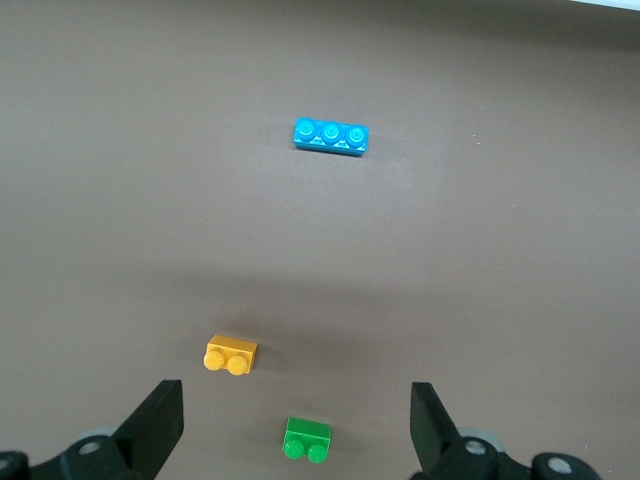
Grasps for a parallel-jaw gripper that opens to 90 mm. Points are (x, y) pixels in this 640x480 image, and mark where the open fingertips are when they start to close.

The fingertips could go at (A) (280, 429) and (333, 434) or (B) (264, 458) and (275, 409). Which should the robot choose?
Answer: A

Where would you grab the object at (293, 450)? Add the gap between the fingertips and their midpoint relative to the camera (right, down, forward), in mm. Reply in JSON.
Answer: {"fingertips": [[279, 440], [333, 442]], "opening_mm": 76, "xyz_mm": [-24, 280, 548]}

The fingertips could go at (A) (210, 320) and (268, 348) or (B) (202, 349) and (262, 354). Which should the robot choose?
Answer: B

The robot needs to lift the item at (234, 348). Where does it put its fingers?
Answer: [[229, 379], [233, 329]]

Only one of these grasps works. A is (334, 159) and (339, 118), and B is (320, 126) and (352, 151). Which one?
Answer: A

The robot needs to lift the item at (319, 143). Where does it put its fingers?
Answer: [[328, 158], [334, 118]]

